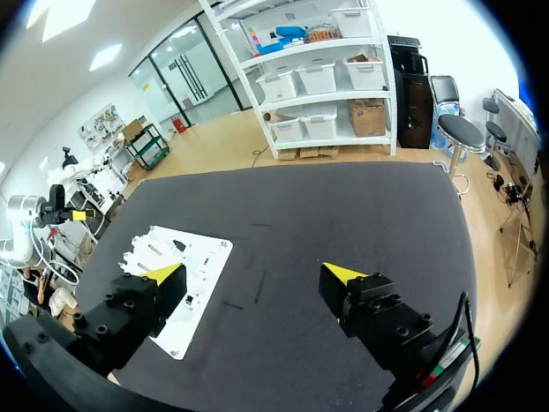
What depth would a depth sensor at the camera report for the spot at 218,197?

The z-distance from the camera to the spot at 218,197 is 0.469 m.

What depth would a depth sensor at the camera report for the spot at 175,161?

The z-distance from the camera to the spot at 175,161 is 2.521 m.

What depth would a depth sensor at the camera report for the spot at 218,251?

The z-distance from the camera to the spot at 218,251 is 0.343 m.

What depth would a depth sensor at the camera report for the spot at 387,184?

The z-distance from the camera to the spot at 387,184 is 0.326 m.

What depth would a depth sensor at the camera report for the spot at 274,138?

The z-distance from the camera to the spot at 274,138 is 1.609 m.

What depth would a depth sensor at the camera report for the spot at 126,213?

The z-distance from the camera to the spot at 126,213 is 0.621 m.

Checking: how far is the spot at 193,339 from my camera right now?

From the lens, the spot at 193,339 is about 0.239 m away.

